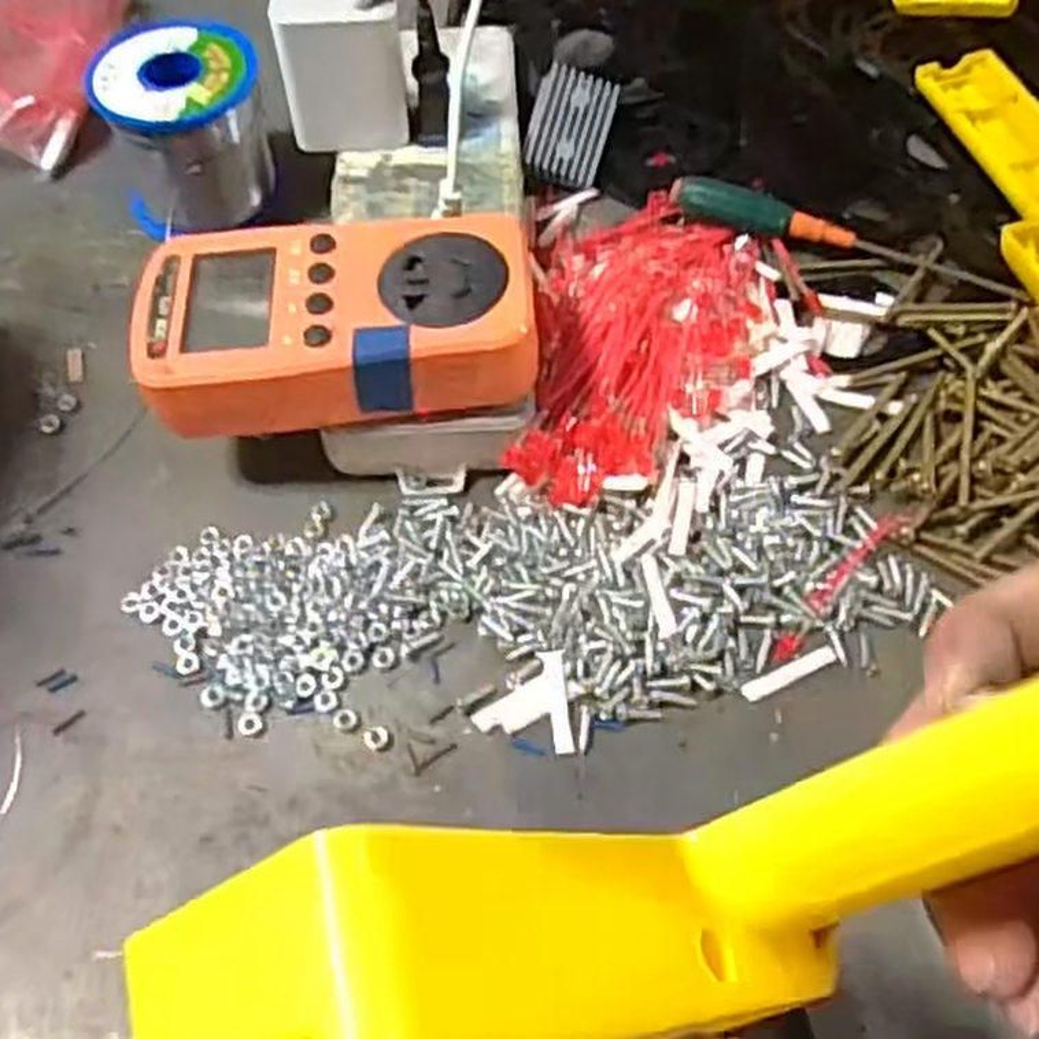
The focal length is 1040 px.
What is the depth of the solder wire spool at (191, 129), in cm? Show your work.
Opposite edges: (180, 18), (180, 234)
Real size ≈ 9.1 cm
Apparent size = 234 − 18 = 216 px
Distance from the camera = focal length × real size ÷ apparent size = 1040 × 9.1 ÷ 216 = 43.8 cm
